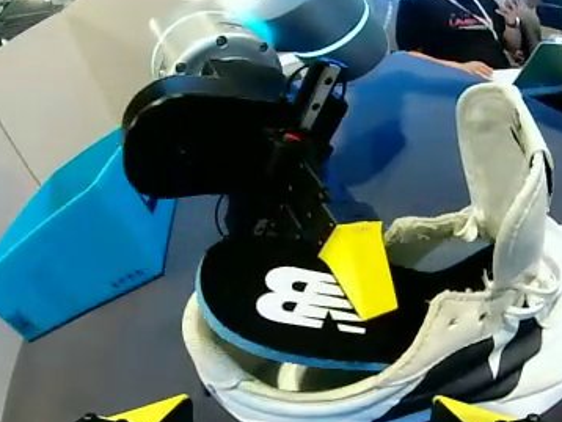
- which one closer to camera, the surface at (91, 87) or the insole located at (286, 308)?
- the insole located at (286, 308)
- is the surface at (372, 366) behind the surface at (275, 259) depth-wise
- no
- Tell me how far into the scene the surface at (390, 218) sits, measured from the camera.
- approx. 31.6 cm
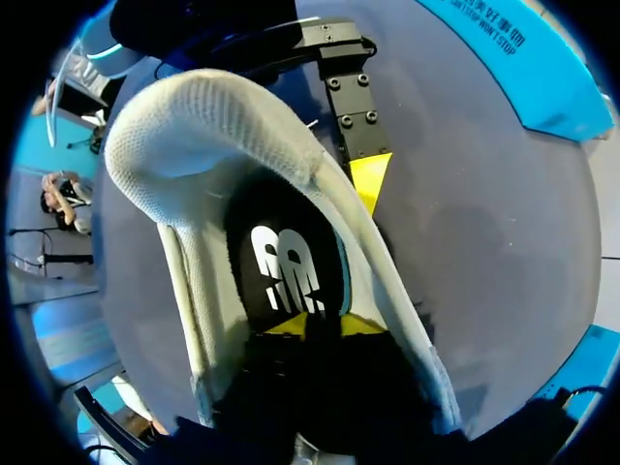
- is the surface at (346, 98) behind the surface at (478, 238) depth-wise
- no
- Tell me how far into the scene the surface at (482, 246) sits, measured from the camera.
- approx. 12.8 cm
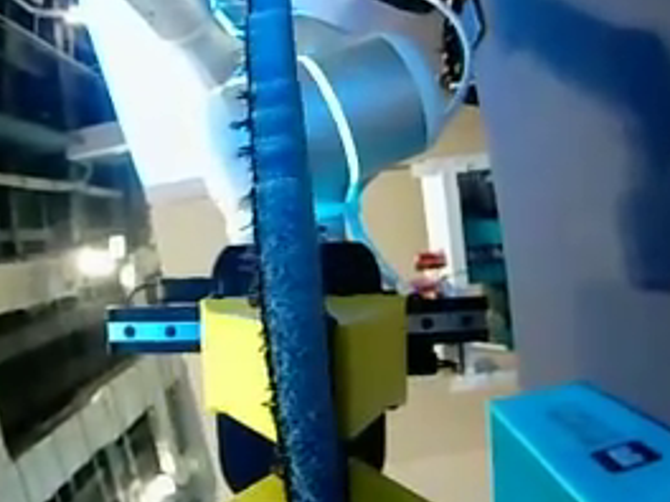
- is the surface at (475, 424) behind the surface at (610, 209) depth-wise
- yes
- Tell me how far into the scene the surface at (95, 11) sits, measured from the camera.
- approx. 160.5 cm
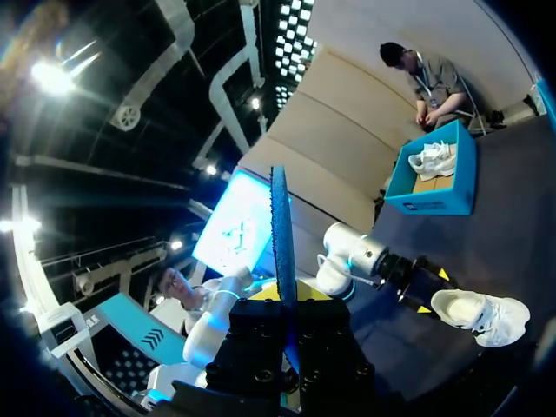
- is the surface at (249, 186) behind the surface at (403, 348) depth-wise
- yes
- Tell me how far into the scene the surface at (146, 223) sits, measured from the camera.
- approx. 468.0 cm
